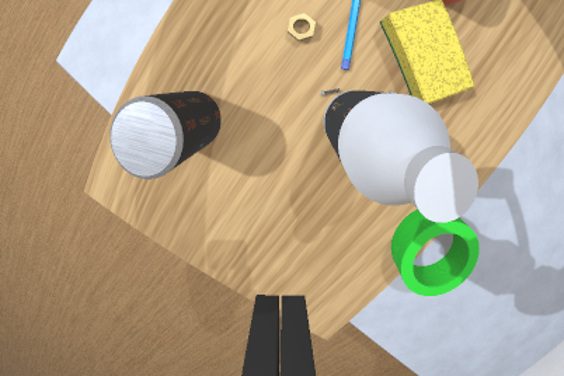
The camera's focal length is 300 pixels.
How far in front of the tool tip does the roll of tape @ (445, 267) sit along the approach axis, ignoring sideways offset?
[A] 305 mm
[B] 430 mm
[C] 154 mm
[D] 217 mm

D

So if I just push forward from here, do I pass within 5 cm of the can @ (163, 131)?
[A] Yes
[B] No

B

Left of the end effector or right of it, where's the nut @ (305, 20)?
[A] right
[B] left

A

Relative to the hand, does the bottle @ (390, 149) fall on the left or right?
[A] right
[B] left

A

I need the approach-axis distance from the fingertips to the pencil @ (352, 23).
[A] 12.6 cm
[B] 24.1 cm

B

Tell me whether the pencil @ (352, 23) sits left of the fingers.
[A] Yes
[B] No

B

